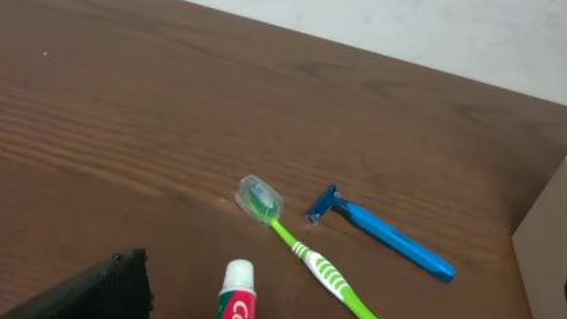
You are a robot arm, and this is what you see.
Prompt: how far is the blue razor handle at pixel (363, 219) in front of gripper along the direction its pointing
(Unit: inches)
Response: 7.4 inches

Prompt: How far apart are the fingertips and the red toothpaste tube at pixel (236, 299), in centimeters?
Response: 17.0 centimeters

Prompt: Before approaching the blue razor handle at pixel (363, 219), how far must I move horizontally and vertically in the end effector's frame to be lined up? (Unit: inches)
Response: 0.4 inches to the right, then 5.6 inches down

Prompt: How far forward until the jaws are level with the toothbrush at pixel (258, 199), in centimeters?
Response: 18.5 centimeters

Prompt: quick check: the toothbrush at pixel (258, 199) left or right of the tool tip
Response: left

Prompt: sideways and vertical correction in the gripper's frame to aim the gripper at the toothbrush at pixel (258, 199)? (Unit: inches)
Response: 2.6 inches to the left, then 4.8 inches down

